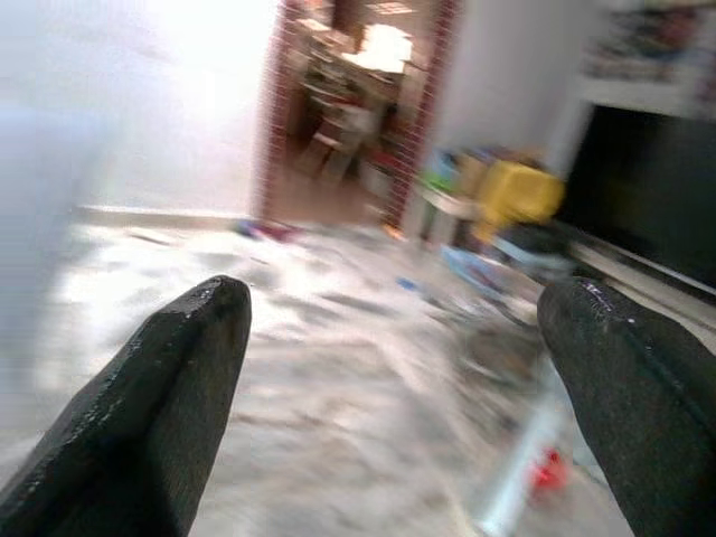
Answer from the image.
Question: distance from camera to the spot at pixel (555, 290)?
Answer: Approximately 11.4 centimeters

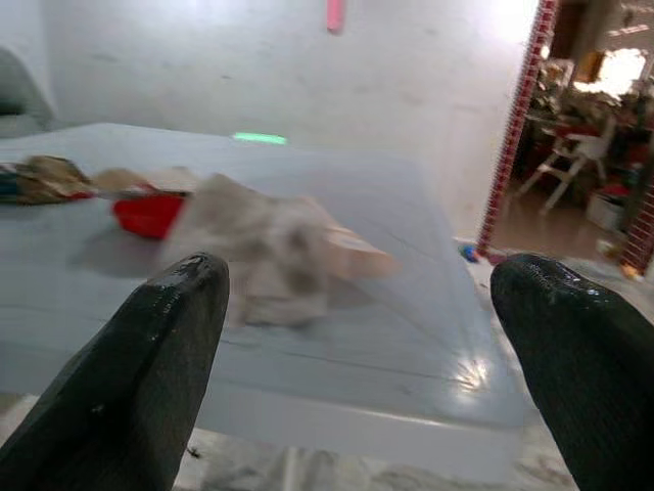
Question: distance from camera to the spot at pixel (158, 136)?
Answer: Approximately 93.4 centimeters

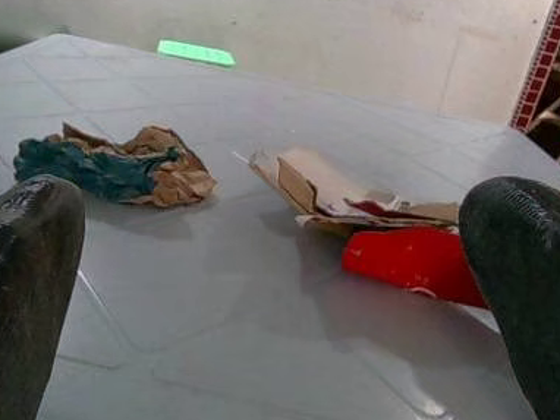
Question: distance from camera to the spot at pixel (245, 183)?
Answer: Approximately 47.5 centimeters

